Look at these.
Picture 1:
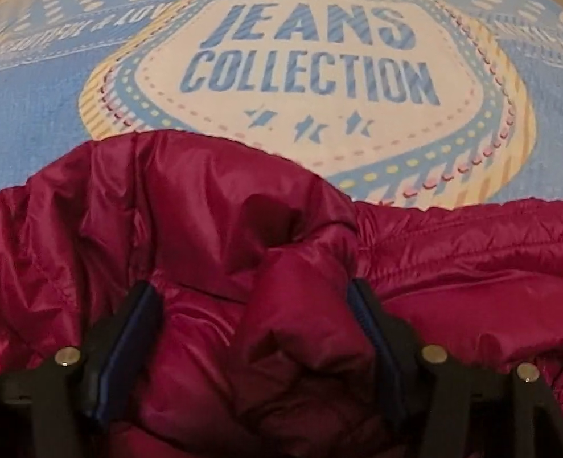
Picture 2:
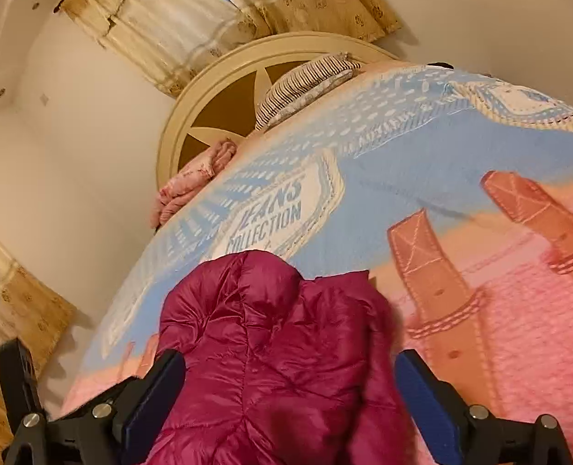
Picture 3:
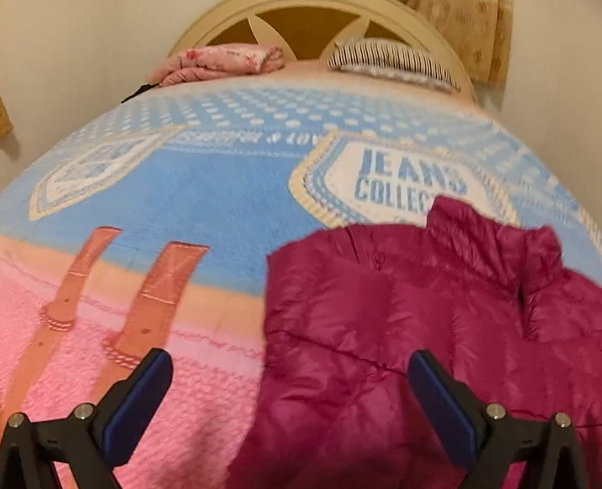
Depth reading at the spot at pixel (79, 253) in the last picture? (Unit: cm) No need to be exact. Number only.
25

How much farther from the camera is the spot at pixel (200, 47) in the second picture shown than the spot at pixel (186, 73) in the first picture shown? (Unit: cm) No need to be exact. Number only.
117

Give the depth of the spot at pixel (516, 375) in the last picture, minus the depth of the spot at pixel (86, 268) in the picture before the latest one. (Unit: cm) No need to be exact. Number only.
-160

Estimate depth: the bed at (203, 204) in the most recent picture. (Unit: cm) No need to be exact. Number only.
31

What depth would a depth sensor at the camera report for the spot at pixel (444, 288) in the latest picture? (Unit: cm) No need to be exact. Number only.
20

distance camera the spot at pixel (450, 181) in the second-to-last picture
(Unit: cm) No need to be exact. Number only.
28

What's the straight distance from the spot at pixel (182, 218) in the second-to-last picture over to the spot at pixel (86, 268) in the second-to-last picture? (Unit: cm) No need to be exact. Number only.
124

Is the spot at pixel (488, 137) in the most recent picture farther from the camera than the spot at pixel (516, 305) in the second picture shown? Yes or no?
Yes

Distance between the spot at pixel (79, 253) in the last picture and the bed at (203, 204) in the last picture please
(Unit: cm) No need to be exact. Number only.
16

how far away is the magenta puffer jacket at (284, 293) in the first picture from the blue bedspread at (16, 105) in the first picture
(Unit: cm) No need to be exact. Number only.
27

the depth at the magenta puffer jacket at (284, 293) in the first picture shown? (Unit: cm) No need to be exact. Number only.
9

